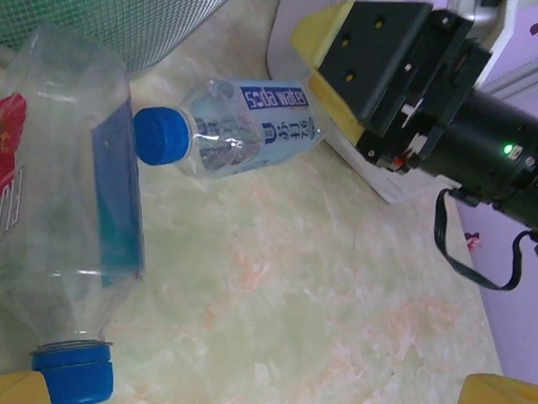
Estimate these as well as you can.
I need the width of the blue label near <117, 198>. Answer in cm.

approximately 2.0 centimetres

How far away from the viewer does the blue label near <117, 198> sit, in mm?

approximately 181 millimetres

